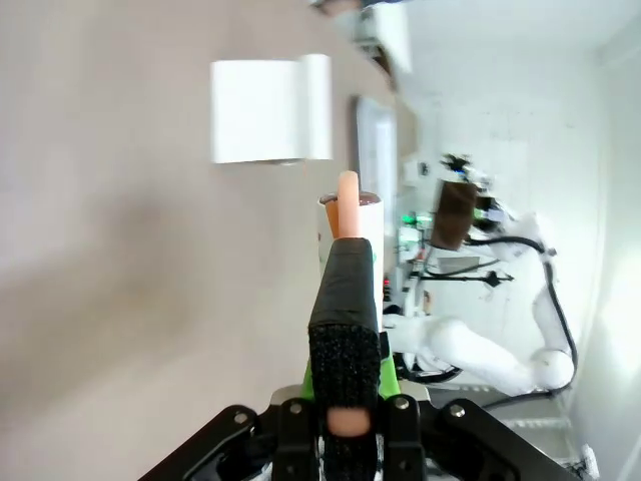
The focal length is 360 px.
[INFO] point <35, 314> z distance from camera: 0.17 m
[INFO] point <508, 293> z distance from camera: 3.58 m
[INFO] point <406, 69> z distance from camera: 1.40 m
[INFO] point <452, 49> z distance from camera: 3.16 m
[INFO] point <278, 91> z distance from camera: 0.34 m
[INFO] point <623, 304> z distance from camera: 2.39 m
